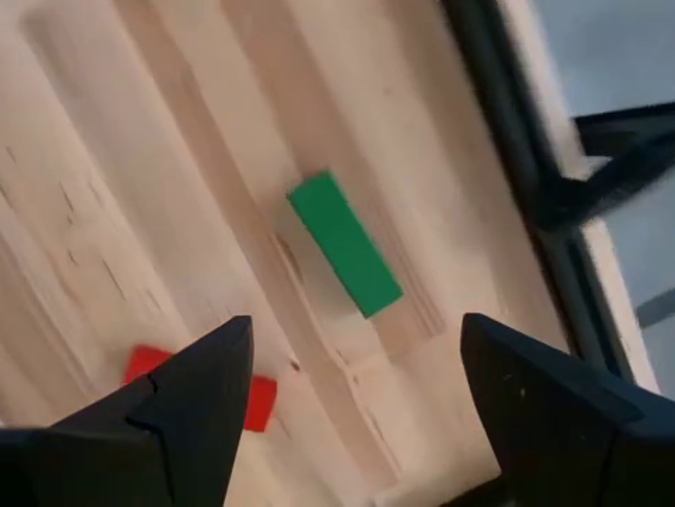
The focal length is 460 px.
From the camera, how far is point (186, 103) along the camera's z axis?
21.7 cm

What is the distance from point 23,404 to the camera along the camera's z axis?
0.23m

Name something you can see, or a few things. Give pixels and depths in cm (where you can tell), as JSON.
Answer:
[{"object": "wooden tabletop", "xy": [72, 183], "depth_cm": 21.6}, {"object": "green block", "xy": [345, 244], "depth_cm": 22.9}, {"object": "red block", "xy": [252, 396]}]

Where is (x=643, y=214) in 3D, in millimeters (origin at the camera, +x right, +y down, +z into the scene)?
(171, -22, 260)

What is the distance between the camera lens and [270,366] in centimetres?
24.8

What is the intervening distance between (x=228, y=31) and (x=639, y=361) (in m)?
0.29

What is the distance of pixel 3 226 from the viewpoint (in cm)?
21.4

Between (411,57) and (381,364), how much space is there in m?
0.16

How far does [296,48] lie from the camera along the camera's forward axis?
0.22 metres

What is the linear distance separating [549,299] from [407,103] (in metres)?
0.14

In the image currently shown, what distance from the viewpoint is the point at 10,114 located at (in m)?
0.21

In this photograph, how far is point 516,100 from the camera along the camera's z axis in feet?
0.75

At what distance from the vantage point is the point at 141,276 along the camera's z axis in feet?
0.75

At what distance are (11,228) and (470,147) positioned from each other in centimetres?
23.4

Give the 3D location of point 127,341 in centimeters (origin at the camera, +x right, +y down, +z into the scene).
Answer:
(-11.0, 4.6, 23.4)

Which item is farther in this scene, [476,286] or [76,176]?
[476,286]

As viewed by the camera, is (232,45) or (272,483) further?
(272,483)

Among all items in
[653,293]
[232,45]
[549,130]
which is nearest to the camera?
[232,45]
